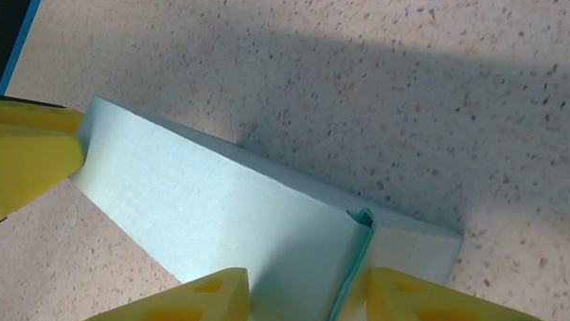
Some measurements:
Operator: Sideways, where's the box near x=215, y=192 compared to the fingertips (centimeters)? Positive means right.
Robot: -2.8
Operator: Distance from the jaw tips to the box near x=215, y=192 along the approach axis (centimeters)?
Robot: 2.7
